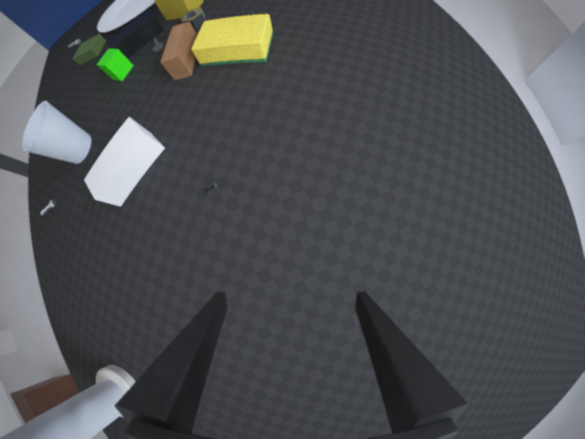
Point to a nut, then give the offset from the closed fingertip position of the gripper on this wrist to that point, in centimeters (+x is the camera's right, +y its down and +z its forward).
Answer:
(196, 19), offset (-16.5, -38.1, 19.5)

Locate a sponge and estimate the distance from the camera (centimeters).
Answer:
[234,40], 26.1 centimeters

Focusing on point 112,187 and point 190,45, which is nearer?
point 112,187

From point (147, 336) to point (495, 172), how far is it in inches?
20.18

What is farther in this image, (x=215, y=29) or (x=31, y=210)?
(x=31, y=210)

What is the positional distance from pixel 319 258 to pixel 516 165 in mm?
319

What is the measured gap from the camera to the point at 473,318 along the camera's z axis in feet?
0.77

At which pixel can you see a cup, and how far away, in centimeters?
[55, 135], 22.9 centimeters

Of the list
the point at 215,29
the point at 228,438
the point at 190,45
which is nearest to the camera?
the point at 228,438

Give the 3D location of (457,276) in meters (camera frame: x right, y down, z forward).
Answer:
(0.194, 0.067, 0.243)

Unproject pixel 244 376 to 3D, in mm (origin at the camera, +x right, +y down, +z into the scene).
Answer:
(-56, 185, 249)

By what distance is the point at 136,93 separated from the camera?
0.31 meters

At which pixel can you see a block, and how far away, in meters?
[122,163], 0.247 meters

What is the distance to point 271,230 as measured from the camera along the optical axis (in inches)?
10.55

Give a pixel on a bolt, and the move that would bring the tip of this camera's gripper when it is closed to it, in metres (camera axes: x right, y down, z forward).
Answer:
[214, 186], offset (-0.089, -0.077, 0.163)

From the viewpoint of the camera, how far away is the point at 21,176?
4.165 ft

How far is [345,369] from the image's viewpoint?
24.1 cm

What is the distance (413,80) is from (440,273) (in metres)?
0.26

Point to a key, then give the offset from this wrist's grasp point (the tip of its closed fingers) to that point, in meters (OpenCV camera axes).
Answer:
[157,46], offset (-0.239, -0.347, 0.209)

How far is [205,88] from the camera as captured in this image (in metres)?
0.30

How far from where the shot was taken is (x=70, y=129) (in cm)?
25.8

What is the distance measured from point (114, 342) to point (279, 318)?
25.6 cm

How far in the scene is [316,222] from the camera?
26.5 centimetres
